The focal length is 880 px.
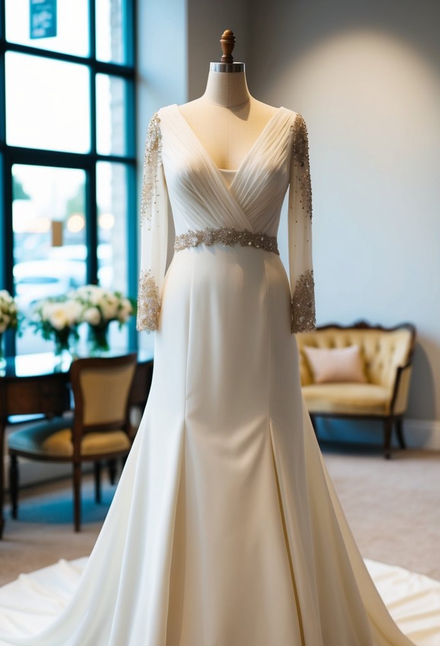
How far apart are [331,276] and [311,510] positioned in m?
4.60

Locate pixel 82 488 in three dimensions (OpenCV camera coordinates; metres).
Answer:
(-0.91, 1.09, 5.81)

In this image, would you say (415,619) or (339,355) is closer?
(415,619)

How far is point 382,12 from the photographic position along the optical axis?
710cm

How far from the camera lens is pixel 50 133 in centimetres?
612

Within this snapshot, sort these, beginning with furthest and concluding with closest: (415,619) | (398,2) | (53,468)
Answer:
(398,2) → (53,468) → (415,619)

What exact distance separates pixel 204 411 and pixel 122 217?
4.35 m

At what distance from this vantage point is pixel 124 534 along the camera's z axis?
290 cm

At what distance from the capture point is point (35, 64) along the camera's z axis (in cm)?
597

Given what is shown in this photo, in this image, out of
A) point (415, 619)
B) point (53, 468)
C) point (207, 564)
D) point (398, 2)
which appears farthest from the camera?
point (398, 2)

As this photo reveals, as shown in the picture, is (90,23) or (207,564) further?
(90,23)

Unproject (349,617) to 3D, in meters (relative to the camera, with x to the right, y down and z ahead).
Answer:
(0.42, 0.96, 2.85)

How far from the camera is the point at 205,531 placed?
8.88ft

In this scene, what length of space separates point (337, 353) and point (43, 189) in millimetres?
2580

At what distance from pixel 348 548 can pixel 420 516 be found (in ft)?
6.85

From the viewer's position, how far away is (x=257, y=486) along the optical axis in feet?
8.98

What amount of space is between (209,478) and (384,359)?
175 inches

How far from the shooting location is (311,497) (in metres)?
2.93

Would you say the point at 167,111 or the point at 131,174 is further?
the point at 131,174

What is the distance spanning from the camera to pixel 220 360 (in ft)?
9.09

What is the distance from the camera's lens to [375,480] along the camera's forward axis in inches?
234

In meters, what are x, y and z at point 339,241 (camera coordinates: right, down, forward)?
(0.99, -0.67, 7.31)

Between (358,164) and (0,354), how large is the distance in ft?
11.9
